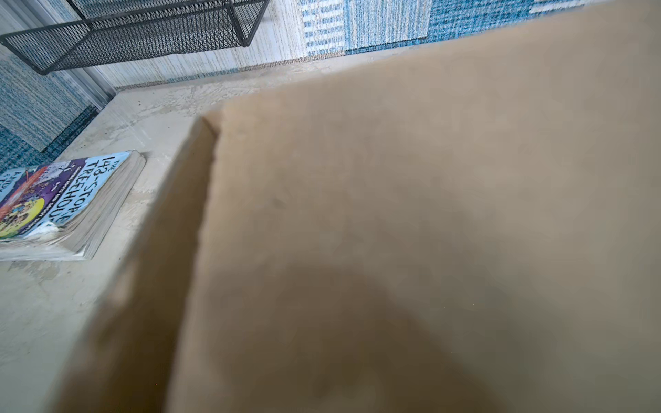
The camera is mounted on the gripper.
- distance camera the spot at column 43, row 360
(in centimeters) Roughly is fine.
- around 18 centimeters
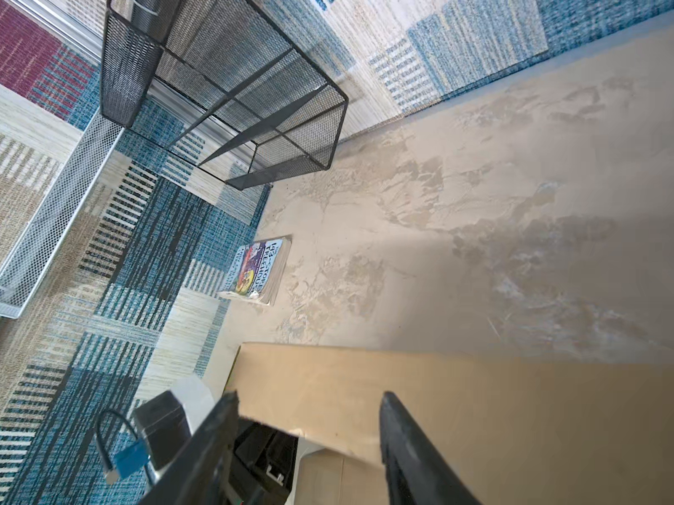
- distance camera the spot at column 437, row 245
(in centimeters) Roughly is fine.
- around 35 centimeters
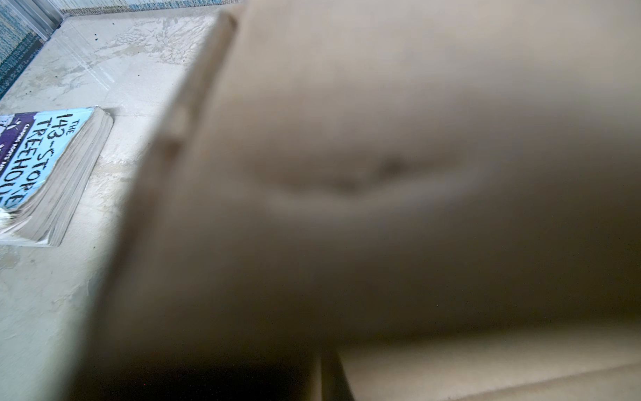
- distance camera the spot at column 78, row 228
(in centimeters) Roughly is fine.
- around 19 centimeters
